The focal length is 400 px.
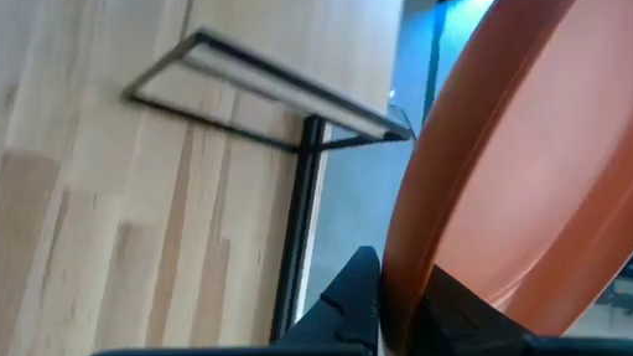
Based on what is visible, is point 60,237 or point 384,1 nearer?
point 60,237

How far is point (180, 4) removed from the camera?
420 millimetres

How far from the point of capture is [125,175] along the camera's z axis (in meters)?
0.39

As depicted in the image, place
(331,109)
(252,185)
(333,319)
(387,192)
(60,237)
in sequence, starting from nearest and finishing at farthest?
(333,319) → (331,109) → (60,237) → (252,185) → (387,192)

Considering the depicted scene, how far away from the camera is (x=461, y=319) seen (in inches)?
2.53

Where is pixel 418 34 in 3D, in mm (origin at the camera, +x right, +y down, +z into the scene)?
(520, -731, 2041)

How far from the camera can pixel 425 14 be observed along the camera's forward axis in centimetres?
208.4

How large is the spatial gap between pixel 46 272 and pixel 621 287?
308.5 cm

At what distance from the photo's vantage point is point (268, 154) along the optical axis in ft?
1.58

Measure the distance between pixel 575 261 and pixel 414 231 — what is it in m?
0.14

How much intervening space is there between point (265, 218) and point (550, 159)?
36.9cm

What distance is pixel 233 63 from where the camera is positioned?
26.0 centimetres

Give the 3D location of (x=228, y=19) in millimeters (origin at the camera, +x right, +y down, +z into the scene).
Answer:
(-61, -111, 291)

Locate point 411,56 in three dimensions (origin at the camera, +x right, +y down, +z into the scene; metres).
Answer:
(0.481, -0.608, 2.012)

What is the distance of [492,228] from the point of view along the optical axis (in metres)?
0.14

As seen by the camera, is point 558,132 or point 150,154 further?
point 150,154

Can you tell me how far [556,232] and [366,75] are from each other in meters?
0.24

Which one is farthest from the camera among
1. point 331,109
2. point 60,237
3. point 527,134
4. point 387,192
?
point 387,192

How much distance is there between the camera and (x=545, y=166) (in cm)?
14.2

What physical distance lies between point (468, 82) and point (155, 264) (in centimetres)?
39.0

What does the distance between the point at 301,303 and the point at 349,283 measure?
17.02 inches

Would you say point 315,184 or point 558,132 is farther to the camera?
point 315,184

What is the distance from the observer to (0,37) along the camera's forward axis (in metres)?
0.33
